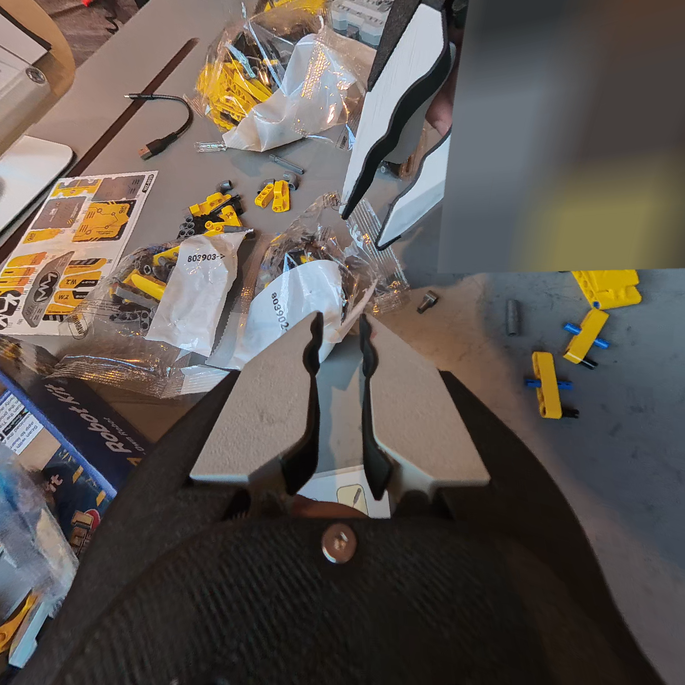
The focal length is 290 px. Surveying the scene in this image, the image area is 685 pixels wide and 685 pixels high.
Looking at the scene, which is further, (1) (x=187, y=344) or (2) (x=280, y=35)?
(2) (x=280, y=35)

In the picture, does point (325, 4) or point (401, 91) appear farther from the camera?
point (325, 4)

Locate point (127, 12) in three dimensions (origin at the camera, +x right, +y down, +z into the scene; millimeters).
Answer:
(-1603, -2465, 2147)

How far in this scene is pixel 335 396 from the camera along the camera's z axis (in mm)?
189

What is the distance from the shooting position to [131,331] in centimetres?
21.7

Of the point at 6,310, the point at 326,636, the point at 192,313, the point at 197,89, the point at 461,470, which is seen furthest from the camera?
the point at 197,89

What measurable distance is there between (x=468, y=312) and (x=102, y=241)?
336 mm

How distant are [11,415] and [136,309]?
4.67 inches

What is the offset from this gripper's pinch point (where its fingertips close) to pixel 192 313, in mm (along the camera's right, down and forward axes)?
(-97, -4, 35)

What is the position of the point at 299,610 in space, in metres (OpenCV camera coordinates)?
(-0.006, 0.040, 0.043)

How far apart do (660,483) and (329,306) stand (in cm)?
19.4

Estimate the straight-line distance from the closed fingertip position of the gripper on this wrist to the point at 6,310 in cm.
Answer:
32.3

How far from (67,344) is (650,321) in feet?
1.38

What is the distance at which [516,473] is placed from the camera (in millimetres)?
65

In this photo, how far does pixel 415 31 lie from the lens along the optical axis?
0.14 metres

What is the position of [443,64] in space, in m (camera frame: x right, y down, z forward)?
(0.051, -0.140, 0.144)

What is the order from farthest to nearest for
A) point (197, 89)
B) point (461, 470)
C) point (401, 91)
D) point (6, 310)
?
1. point (197, 89)
2. point (6, 310)
3. point (401, 91)
4. point (461, 470)

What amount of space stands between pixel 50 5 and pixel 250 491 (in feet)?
14.18

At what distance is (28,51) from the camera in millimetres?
264

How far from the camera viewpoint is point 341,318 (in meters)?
0.16

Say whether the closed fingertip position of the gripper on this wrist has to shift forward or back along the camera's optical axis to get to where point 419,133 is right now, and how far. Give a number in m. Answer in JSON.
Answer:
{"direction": "forward", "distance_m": 0.038}

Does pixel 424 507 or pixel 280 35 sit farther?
pixel 280 35

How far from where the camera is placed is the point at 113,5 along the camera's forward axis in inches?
87.06

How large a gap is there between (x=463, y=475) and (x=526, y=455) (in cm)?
1.7

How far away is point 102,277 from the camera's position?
0.846ft

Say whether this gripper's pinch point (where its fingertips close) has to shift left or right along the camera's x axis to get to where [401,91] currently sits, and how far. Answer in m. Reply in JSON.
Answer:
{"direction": "right", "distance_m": 0.031}

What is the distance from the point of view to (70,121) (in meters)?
0.37
